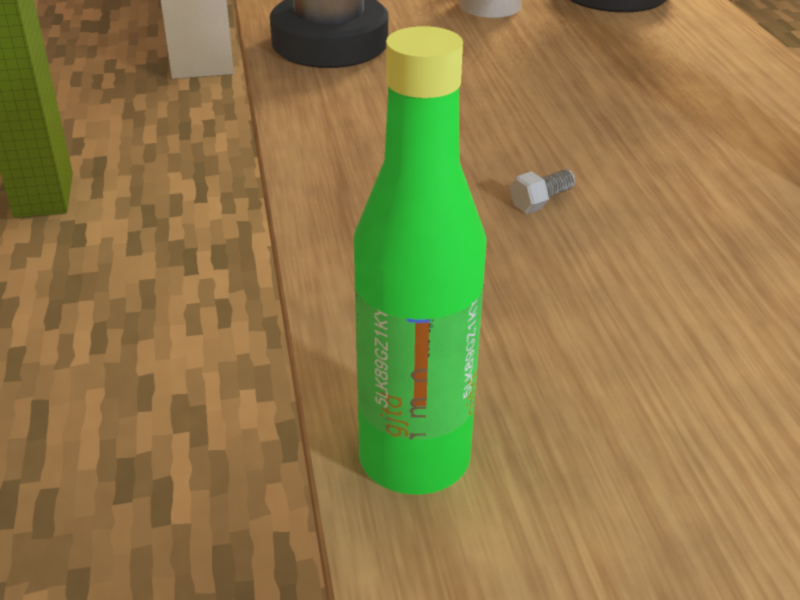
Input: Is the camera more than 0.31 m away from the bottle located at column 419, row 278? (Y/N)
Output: Y
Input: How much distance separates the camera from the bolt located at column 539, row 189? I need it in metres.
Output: 0.703 m
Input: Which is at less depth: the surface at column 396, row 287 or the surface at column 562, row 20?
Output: The surface at column 396, row 287
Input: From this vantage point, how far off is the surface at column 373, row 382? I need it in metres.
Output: 0.466 m
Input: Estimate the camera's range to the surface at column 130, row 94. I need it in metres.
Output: 2.258 m
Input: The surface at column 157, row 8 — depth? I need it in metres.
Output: 2.681 m
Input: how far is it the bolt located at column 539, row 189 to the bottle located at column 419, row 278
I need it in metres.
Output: 0.308 m
